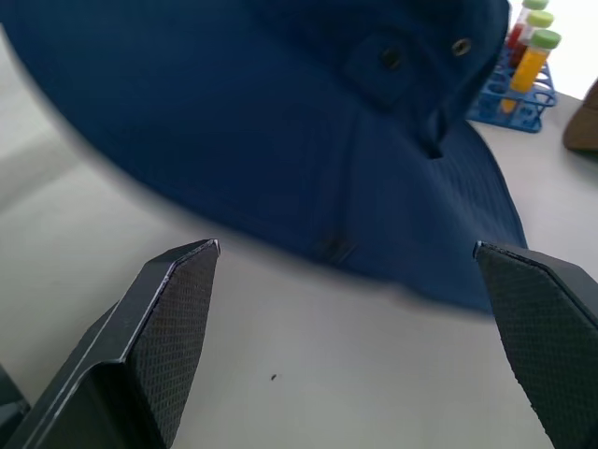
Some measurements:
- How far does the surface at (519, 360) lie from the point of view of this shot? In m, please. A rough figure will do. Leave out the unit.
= 0.08
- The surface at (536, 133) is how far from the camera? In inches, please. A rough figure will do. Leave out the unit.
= 21
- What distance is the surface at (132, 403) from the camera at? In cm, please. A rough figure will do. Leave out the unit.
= 6
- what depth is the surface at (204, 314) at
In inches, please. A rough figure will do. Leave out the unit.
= 4
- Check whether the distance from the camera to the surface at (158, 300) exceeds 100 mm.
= No.
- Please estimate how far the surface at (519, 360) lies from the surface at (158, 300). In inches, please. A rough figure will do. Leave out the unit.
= 3
